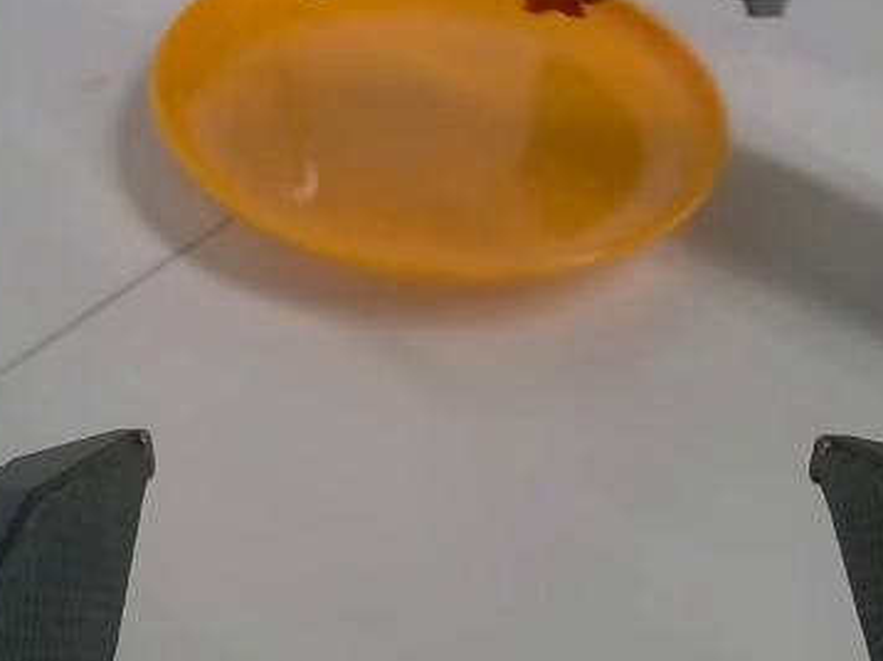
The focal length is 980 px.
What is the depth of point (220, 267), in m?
0.30
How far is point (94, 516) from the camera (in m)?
0.09
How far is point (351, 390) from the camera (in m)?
0.28
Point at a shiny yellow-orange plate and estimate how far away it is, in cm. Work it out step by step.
Position in the image: (366, 99)
Endpoints: (163, 43), (706, 192)
Apparent size = √((706 − 163)² + (192 − 43)²) = 563 px
True size ≈ 19.0 cm
Depth = focal length × true size / apparent size = 980 × 19.0 / 563 = 33.1 cm
